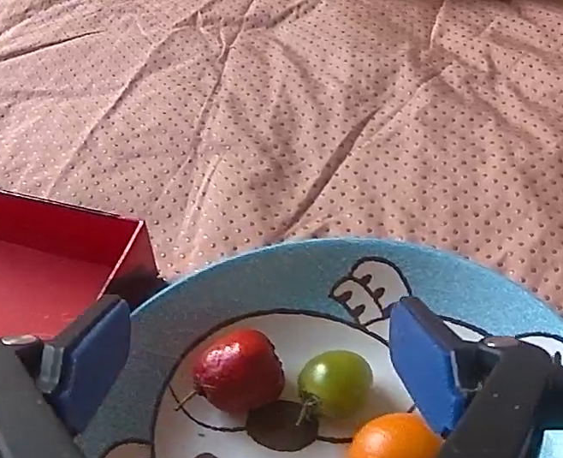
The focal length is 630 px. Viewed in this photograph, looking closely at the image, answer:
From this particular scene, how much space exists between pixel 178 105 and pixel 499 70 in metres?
0.192

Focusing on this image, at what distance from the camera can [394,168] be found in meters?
0.316

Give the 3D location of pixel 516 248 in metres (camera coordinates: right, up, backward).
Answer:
(0.103, -0.010, -0.269)

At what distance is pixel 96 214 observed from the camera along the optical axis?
270mm

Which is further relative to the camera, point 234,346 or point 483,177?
point 483,177

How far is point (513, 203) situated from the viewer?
28.5cm

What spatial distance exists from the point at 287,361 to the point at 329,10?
0.263 metres

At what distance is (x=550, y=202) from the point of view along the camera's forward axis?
0.281 m

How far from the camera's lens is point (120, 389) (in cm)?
23.0

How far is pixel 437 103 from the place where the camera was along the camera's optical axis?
34.0cm

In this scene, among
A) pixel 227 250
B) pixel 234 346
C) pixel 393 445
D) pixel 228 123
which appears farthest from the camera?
pixel 228 123

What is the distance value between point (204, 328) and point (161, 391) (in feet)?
0.102

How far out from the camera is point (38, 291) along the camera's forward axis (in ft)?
0.915

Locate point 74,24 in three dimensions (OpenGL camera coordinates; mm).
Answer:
(-154, 150, -441)

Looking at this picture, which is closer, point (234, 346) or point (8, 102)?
point (234, 346)

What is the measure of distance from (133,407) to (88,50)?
0.276m

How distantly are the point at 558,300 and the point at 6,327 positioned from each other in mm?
237

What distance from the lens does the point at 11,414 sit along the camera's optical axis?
0.072 meters

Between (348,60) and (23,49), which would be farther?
(23,49)

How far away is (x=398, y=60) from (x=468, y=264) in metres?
0.170

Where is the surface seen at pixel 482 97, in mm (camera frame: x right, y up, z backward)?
(115, 73, -347)

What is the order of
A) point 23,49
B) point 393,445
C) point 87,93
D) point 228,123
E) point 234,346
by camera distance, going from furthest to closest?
point 23,49 > point 87,93 > point 228,123 > point 234,346 > point 393,445

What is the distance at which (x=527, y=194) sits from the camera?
285mm
